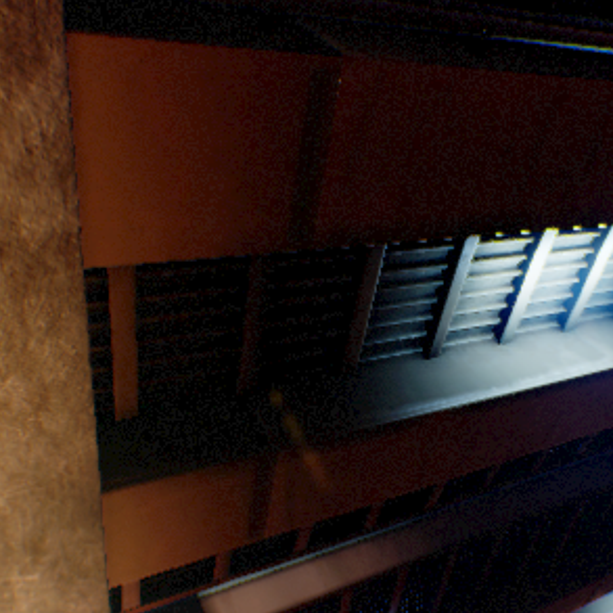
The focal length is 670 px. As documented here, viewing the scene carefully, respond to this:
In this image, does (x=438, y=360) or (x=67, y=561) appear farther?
(x=438, y=360)

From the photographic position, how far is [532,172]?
8524 mm

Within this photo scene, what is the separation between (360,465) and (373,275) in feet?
10.3

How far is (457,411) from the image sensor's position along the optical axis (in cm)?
1108

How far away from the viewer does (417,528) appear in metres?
18.2

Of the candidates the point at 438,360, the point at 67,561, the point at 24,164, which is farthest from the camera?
the point at 438,360

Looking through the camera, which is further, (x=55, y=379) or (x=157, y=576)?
(x=157, y=576)

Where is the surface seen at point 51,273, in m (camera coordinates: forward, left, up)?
(5.81, 1.95, 0.22)

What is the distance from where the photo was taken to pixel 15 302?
5.84 m

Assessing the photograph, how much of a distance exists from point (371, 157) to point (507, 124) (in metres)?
1.82

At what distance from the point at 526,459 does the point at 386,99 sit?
12976mm

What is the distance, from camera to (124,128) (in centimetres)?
627

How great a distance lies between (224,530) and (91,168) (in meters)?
6.08

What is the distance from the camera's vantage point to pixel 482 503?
63.1ft

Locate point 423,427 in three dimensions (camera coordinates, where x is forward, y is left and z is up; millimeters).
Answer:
(10943, -2026, -2059)

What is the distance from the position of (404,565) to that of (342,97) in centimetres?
1395

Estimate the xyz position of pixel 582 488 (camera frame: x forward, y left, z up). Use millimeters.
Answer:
(20201, -9073, -5939)

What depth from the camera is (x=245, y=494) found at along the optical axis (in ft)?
32.7

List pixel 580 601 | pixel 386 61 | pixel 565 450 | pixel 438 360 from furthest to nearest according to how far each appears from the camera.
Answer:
pixel 580 601 → pixel 565 450 → pixel 438 360 → pixel 386 61

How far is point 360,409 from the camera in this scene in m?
10.6

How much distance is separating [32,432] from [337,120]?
4.19 meters

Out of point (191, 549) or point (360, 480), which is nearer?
point (191, 549)

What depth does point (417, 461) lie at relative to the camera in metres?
11.5
